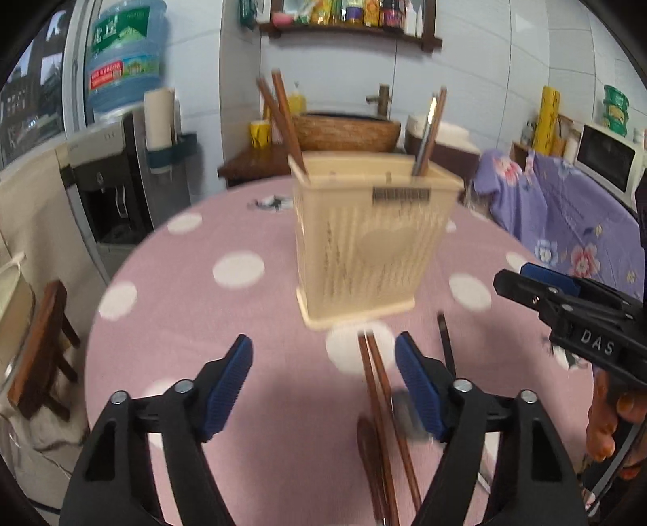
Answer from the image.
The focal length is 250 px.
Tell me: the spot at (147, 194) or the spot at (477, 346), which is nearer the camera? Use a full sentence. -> Of the spot at (147, 194) and the spot at (477, 346), the camera is closer to the spot at (477, 346).
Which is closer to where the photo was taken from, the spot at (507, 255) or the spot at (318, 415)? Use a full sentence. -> Depth-wise, of the spot at (507, 255) and the spot at (318, 415), the nearer is the spot at (318, 415).
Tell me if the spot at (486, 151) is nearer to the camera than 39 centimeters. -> no
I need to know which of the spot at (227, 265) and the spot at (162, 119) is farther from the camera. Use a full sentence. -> In this photo, of the spot at (227, 265) and the spot at (162, 119), the more distant one is the spot at (162, 119).
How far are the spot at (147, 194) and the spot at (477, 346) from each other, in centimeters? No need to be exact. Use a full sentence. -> A string stretched from the spot at (147, 194) to the spot at (477, 346) would measure 82 centimeters.
